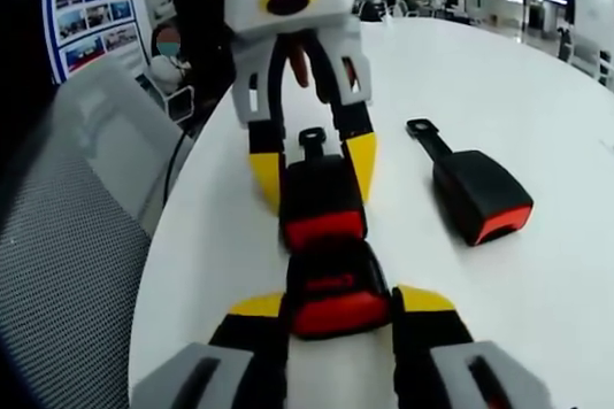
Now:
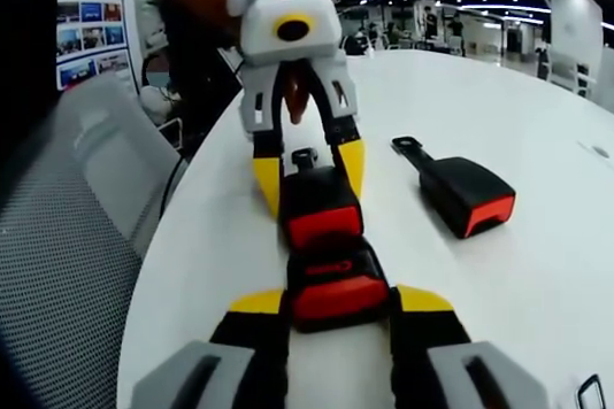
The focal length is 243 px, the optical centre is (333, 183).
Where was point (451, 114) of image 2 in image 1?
[470, 94]
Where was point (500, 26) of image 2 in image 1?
[522, 1]
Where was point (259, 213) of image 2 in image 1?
[263, 201]
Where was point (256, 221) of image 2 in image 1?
[259, 213]
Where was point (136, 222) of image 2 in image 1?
[144, 199]
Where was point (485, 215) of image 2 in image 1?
[499, 224]
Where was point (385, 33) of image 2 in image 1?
[403, 0]
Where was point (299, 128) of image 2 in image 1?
[309, 102]
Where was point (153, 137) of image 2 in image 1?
[154, 116]
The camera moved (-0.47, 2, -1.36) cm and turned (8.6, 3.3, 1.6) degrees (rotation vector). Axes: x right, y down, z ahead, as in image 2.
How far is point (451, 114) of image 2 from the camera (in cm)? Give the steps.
Same point in image 1: (470, 94)
Lens distortion: too large to triangulate
Estimated depth ≈ 34.2 cm
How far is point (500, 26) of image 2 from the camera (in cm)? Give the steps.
Same point in image 1: (522, 1)
Lens distortion: too large to triangulate
Estimated depth ≈ 384.0 cm
